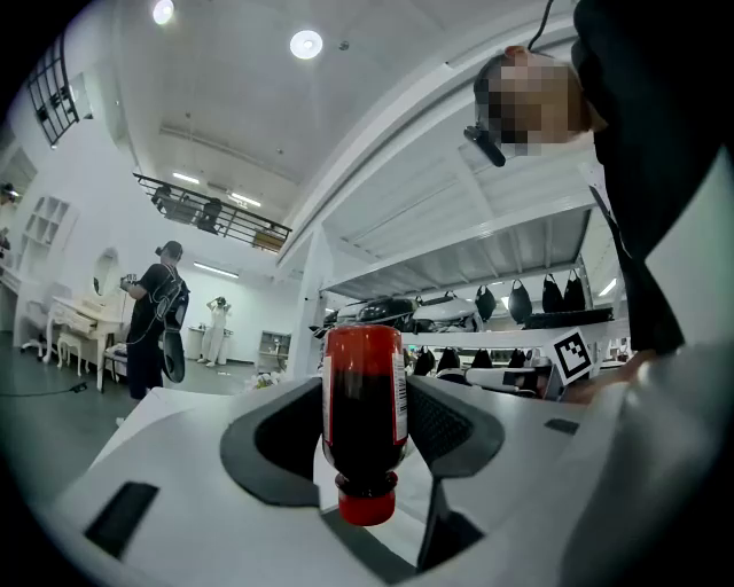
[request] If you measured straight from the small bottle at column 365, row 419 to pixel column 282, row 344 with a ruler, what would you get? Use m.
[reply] 5.316 m
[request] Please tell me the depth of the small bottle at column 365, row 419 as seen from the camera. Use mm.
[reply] 93 mm
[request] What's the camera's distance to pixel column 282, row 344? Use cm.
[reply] 462.8 cm
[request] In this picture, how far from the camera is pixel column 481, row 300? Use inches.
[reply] 40.4 in
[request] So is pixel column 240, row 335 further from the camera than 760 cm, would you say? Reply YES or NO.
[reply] NO
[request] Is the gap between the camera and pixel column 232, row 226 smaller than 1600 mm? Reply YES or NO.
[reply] NO
